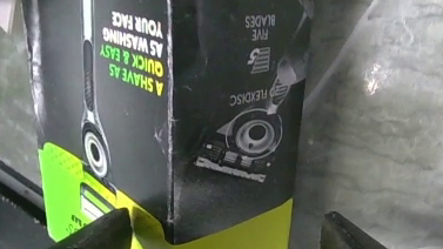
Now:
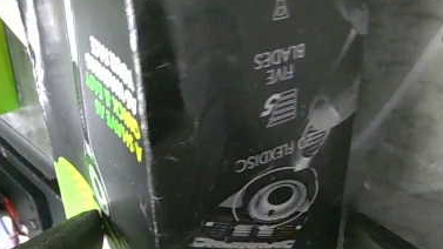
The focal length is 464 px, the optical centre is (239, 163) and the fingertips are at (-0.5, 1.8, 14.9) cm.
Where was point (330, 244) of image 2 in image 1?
[289, 189]
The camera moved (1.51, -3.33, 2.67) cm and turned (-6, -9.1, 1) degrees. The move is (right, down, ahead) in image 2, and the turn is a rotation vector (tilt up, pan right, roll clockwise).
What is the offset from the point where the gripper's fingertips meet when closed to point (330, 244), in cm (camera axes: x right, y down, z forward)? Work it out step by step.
Same point in image 1: (289, 189)
Lens distortion: small
Corrected for the turn = (289, 189) rotated by (6, 9.1, -1) degrees = (366, 139)
Shift in y = 139 - 244 = -105 px
Pixels from centre = 139 - 163 = -24 px
Depth = (focal length * move down - pixels from centre * move ahead) / shift = (464 * (-3.33) - (-24) * 2.67) / (-105) = (-1545.12 - (-64.08)) / (-105) = -1481.04 / (-105) = 14.1 cm
Right of the camera = (x - centre x) * depth / focal length = (330 - 239) * 14.1 / 464 = 2.8 cm
Down from the camera = (y - centre y) * depth / focal length = (244 - 163) * 14.1 / 464 = 2.5 cm
From the fingertips = (right, down, depth) - fingertips = (2.8, 2.5, 14.1) - (-0.5, 1.8, 14.9) = (3.3, 0.7, -0.8) cm
Would closing now pinch that exact spot? maybe
